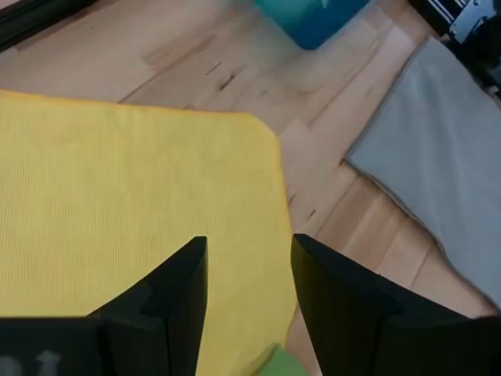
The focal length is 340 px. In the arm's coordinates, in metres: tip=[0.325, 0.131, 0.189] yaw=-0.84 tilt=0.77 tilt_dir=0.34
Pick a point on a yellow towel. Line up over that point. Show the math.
Yellow towel: pixel (78, 186)
Where the gripper would land: (151, 291)
Gap right in the picture ≈ -0.065 m
Gap up in the picture ≈ 0.083 m
Picture right, in the arm's axes = (cos(yaw), sin(yaw)) = (cos(-0.84), sin(-0.84)) = (0.667, -0.745)
Picture up, in the arm's axes = (-sin(yaw), cos(yaw)) = (0.745, 0.667)
Move = gap right × picture right + gap up × picture up = -0.065 × (0.667, -0.745) + 0.083 × (0.745, 0.667) = (0.018, 0.104) m
Target = tip + move = (0.325, 0.131) + (0.018, 0.104) = (0.343, 0.235) m
Distance to move = √(0.018² + 0.104²) = 0.106 m
Lined up to begin with (within 0.02 m)? 0.106 ≥ 0.02, so no
